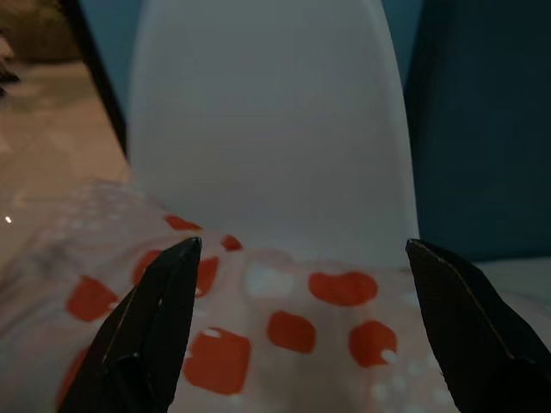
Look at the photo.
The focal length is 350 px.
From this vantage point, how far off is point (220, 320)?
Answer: The depth is 0.316 meters.
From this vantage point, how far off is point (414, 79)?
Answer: The depth is 0.396 meters.
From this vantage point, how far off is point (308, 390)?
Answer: The depth is 0.273 meters.
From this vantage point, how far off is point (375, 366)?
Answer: The depth is 0.282 meters.
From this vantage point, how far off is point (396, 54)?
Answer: The depth is 0.387 meters.
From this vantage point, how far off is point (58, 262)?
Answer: The depth is 0.347 meters.
